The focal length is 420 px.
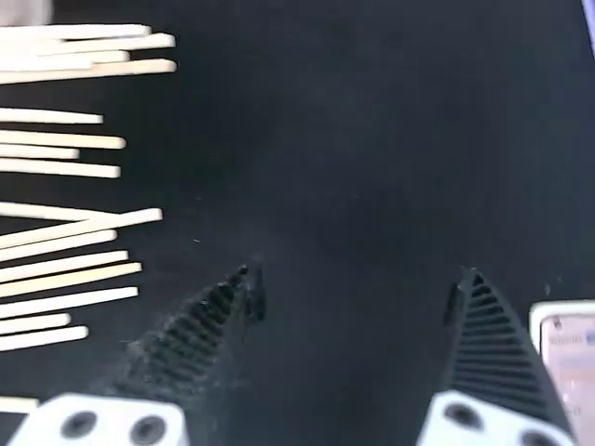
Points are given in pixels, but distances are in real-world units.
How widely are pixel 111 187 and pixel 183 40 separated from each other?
0.08 m

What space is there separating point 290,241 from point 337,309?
0.04 metres

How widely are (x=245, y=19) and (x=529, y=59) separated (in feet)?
0.57

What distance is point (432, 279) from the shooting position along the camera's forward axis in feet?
0.78

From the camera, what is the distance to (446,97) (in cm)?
24.6

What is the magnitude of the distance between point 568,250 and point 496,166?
0.224ft

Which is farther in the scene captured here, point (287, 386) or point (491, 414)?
point (287, 386)

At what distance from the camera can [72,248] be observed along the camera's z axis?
0.20 m

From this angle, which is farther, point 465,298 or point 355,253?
point 355,253

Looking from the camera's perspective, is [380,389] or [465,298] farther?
[380,389]

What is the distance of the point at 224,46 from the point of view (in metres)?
0.22

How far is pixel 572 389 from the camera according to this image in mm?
246

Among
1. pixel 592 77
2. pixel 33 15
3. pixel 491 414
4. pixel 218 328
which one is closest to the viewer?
pixel 491 414

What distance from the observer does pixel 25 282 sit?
0.633 ft

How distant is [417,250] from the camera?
0.24 meters

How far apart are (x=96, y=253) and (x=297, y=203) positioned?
10.1 cm

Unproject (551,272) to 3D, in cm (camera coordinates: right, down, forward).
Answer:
(15.5, 3.3, 25.3)

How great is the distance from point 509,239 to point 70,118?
0.803ft

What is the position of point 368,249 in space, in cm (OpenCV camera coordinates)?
(4.2, 1.8, 23.2)

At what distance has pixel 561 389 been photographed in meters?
0.25

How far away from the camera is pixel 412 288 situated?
0.775 feet

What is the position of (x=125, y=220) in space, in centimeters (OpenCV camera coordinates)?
(-8.0, 0.2, 20.2)

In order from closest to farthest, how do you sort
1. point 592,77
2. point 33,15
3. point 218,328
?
1. point 218,328
2. point 33,15
3. point 592,77
